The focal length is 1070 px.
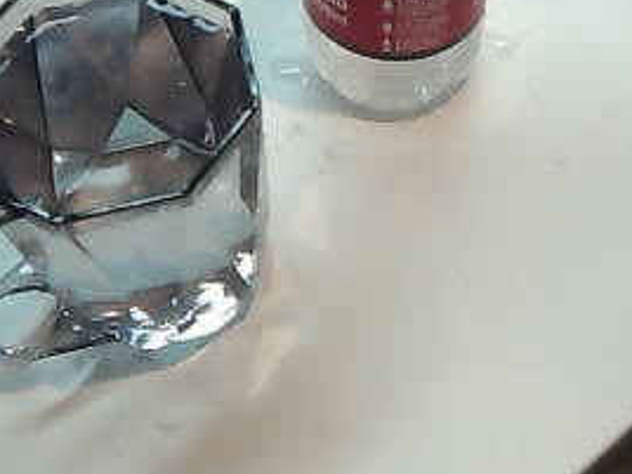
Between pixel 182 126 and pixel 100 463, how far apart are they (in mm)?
108

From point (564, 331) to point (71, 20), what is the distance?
0.181 metres

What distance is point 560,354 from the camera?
34.3 centimetres

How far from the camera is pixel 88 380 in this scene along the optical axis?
34.6 centimetres

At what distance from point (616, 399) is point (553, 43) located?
5.62 inches

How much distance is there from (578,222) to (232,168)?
0.144m

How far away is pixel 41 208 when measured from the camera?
0.852 feet

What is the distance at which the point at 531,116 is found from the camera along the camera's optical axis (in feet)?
1.272

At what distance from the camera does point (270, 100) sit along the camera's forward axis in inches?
15.60

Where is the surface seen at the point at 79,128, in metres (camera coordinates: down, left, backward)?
(-0.034, 0.074, -0.338)

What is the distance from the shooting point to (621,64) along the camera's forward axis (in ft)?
1.303

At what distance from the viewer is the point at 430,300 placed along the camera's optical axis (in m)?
0.354

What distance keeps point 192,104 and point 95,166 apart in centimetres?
4.8

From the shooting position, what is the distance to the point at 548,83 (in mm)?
395

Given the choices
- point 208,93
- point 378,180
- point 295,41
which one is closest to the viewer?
point 208,93

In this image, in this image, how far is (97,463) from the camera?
333 millimetres

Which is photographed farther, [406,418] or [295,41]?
[295,41]

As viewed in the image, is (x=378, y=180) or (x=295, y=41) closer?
(x=378, y=180)

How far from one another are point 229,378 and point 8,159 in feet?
0.339

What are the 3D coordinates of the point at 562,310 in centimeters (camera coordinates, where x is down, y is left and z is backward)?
(2.4, -8.1, -35.0)

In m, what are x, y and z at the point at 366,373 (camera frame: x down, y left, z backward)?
(0.043, -0.016, -0.343)

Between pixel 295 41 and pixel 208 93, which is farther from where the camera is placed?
pixel 295 41

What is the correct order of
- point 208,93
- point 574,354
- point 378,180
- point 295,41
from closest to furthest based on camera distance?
point 208,93 < point 574,354 < point 378,180 < point 295,41
